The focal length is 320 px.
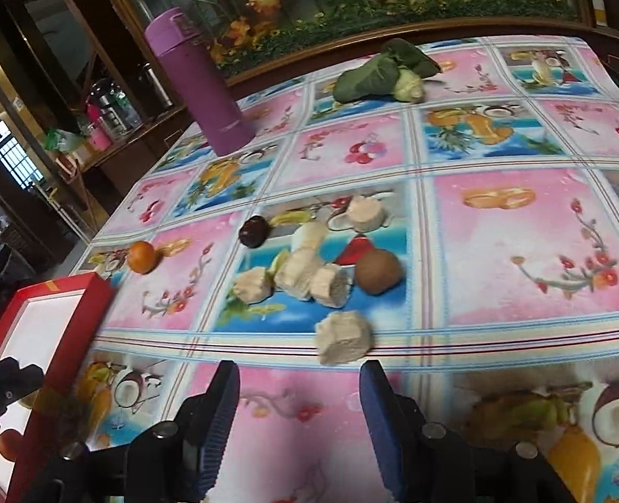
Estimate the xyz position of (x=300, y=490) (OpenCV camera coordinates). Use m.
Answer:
(-0.003, 0.101, 0.111)

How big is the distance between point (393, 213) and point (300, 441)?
15.3cm

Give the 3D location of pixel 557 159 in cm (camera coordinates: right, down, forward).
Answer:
(19.6, -8.0, 19.4)

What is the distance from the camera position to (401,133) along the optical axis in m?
0.29

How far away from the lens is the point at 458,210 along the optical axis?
0.639 ft

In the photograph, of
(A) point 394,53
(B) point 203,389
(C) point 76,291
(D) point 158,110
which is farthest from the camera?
(D) point 158,110

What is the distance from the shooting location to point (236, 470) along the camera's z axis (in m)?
0.13

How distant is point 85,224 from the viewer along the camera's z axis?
6.318 feet

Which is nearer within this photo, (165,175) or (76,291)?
(76,291)

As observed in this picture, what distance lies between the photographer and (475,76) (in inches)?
13.62

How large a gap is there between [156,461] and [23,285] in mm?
4601

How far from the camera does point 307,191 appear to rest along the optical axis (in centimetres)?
27.3

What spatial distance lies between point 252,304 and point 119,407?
0.404 feet

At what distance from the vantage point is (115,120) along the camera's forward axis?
1.49m

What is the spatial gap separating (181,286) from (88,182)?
2.01m

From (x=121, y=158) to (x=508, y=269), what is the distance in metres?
1.71

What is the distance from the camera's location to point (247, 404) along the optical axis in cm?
15.2

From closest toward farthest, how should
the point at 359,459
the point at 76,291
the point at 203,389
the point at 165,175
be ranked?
the point at 359,459 → the point at 203,389 → the point at 76,291 → the point at 165,175

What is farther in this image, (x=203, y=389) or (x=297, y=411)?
(x=203, y=389)

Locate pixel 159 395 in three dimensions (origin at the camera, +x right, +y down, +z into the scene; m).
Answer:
(-0.096, 0.090, 0.175)

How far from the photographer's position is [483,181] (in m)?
0.21

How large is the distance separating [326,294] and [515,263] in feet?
0.35

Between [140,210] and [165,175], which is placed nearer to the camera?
[140,210]
